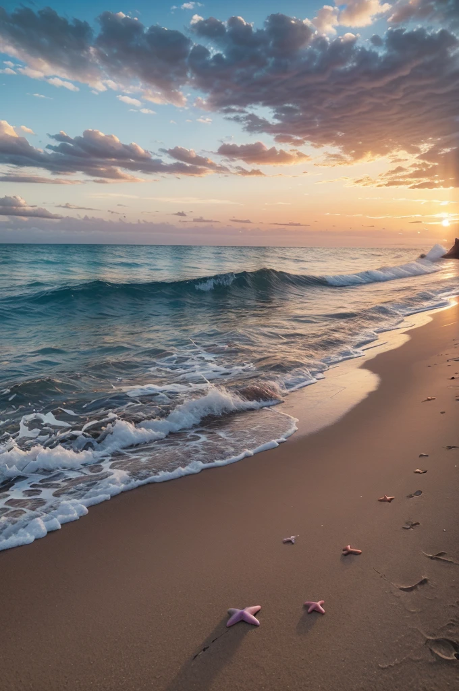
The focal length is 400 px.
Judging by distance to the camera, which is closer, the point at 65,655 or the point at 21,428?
the point at 65,655

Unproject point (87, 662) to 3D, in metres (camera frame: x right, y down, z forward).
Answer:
(-0.97, 2.16, 2.70)

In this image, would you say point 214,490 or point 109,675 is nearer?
point 109,675

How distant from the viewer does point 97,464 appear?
5.88m

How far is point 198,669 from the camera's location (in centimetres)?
258

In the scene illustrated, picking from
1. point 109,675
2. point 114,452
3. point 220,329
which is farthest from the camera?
point 220,329

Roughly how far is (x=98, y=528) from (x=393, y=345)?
1042cm

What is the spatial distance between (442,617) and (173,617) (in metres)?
1.94

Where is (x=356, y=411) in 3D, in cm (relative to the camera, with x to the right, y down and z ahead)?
(234, 123, 731)

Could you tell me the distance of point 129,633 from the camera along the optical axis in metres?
2.90

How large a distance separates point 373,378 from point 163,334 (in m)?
8.48

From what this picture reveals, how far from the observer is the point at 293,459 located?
18.7 feet

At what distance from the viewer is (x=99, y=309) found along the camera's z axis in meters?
20.7

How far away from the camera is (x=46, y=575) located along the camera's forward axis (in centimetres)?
362

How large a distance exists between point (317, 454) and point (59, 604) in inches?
147

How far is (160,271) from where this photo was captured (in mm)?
39156

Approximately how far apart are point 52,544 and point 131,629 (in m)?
1.59

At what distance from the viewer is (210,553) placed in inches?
148

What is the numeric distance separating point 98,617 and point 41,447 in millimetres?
3631

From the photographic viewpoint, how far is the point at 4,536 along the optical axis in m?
4.15

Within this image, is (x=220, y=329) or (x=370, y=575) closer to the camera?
(x=370, y=575)

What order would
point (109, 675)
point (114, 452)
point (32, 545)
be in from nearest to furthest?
point (109, 675) < point (32, 545) < point (114, 452)

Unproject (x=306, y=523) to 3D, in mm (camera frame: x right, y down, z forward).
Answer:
(792, 1846, 4094)
